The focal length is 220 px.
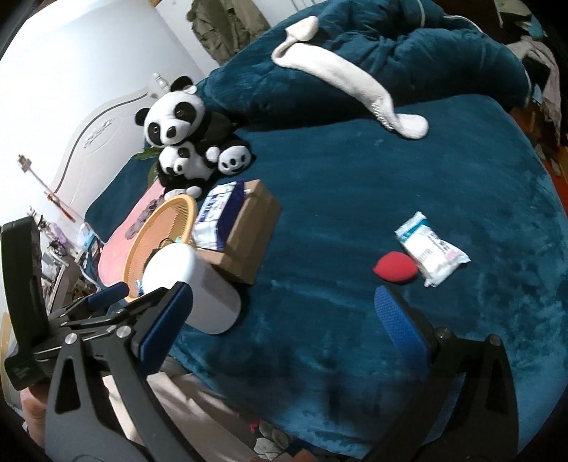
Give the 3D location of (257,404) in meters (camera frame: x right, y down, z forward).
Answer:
(-0.031, 0.244, 0.224)

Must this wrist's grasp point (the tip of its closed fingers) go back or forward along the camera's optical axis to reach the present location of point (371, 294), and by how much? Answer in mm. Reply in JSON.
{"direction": "forward", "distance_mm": 122}

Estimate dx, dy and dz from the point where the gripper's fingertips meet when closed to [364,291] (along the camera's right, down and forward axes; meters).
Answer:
(0.108, 0.048, 0.130)

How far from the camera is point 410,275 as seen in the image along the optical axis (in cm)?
22.2

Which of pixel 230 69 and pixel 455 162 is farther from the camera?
pixel 230 69

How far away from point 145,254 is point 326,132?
1.921ft

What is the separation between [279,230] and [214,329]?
210 mm

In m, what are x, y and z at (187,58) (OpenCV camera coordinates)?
(-0.857, -1.548, 1.447)

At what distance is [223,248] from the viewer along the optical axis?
0.313m

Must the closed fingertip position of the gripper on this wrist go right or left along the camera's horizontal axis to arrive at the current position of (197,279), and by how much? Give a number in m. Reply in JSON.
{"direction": "left", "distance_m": 0.105}

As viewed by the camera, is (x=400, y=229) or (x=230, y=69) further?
(x=230, y=69)

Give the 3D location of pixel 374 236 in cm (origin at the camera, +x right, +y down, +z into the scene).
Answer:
(13.8, 1.5, 30.0)

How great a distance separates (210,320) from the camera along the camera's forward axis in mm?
290

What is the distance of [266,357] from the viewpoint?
0.872 feet

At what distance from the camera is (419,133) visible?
14.25 inches

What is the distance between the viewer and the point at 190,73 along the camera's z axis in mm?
1512

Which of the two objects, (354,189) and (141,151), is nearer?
(354,189)

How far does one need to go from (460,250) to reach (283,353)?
278mm

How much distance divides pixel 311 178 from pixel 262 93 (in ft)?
1.112

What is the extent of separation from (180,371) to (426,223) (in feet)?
1.562

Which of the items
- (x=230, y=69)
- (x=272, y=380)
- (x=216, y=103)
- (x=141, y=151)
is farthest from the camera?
(x=141, y=151)

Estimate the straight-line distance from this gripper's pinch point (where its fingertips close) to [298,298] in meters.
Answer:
0.187

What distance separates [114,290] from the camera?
0.174 m

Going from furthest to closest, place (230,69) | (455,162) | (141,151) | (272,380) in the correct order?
(141,151), (230,69), (455,162), (272,380)

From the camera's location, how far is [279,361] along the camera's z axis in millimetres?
254

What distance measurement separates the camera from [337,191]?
39.3 centimetres

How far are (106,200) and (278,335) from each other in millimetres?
1229
